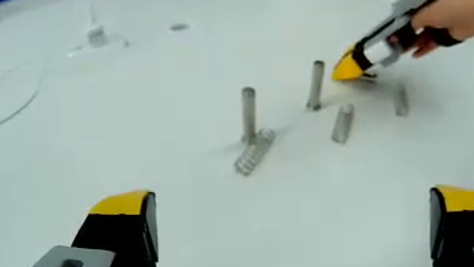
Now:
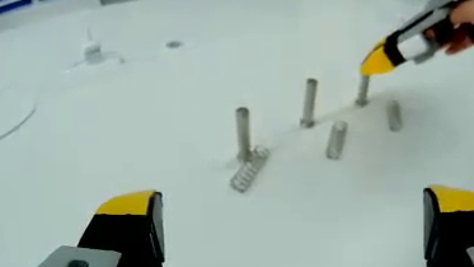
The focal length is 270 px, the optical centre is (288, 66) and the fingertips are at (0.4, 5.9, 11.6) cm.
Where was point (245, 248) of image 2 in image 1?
[249, 234]
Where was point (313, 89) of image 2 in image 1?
[320, 71]
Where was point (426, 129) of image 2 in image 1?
[432, 114]
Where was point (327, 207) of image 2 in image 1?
[333, 193]
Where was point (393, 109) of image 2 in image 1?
[399, 94]
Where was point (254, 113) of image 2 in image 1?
[260, 94]
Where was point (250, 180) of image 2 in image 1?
[255, 163]
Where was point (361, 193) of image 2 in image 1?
[368, 179]
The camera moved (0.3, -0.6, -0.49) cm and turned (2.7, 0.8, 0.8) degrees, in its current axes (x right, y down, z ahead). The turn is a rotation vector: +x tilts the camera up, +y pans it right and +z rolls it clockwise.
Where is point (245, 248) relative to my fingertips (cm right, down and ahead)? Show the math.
In image 1: (249, 234)
Lens distortion: too large to triangulate
Depth ≈ 16.5 cm
Right of the camera ≈ -3.2 cm
Down from the camera ≈ 13.5 cm
Offset = (right, down, depth) - fingertips = (-3.2, 13.5, 16.5) - (0.4, 5.9, 11.6) = (-3.6, 7.6, 4.9) cm
Between the fingers? no
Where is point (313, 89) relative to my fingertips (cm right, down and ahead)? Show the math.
In image 1: (320, 71)
Lens distortion: small
Without the rotation = (320, 71) rotated by (-2.7, -0.8, -0.8) degrees = (316, 83)
Disparity in y = 83 - 89 = -6 px, too small to triangulate
Depth ≈ 28.5 cm
Right of the camera = (x - centre x) · depth / focal length = (313 - 288) · 28.5 / 270 = 2.6 cm
Down from the camera = (y - centre y) · depth / focal length = (89 - 66) · 28.5 / 270 = 2.4 cm
Offset = (right, down, depth) - fingertips = (2.6, 2.4, 28.5) - (0.4, 5.9, 11.6) = (2.2, -3.5, 16.9) cm
Between the fingers? no
